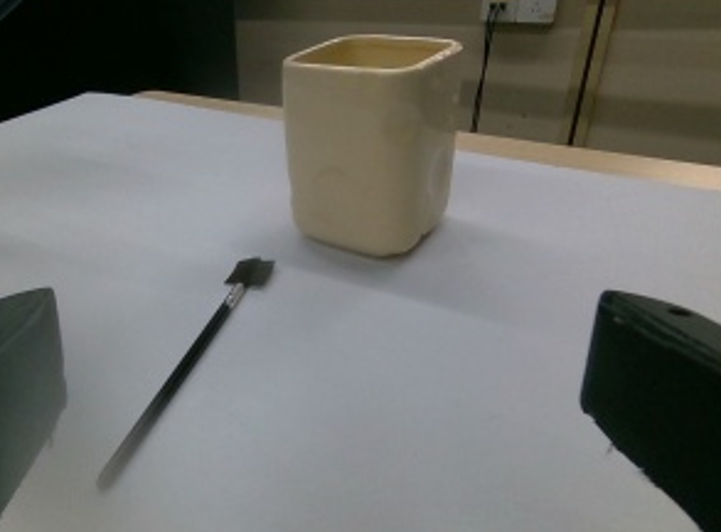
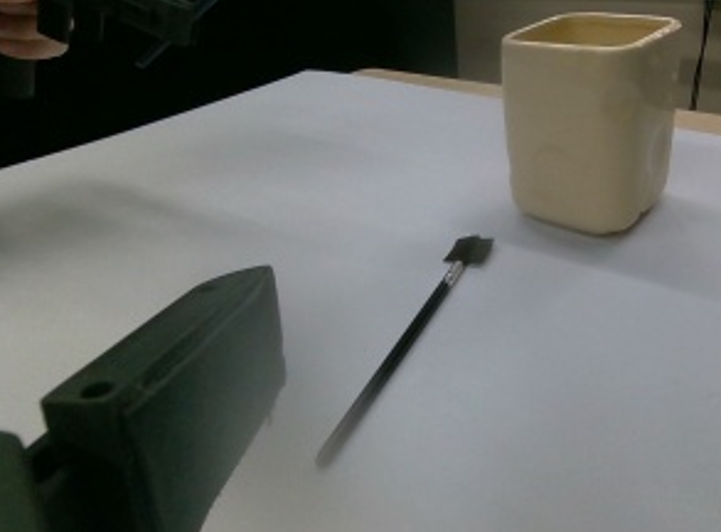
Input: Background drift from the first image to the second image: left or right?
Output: right
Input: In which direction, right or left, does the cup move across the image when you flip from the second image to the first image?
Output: left
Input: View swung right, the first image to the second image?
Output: no
